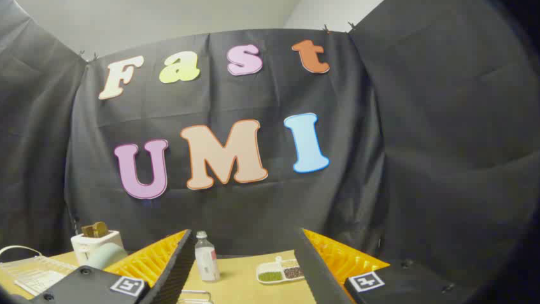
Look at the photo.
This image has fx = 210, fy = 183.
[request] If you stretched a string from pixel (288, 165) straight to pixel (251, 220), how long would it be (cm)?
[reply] About 31.6 centimetres.
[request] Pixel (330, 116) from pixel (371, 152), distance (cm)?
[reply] About 27.9 centimetres.
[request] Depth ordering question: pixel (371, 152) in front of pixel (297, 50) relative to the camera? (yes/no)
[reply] Yes.
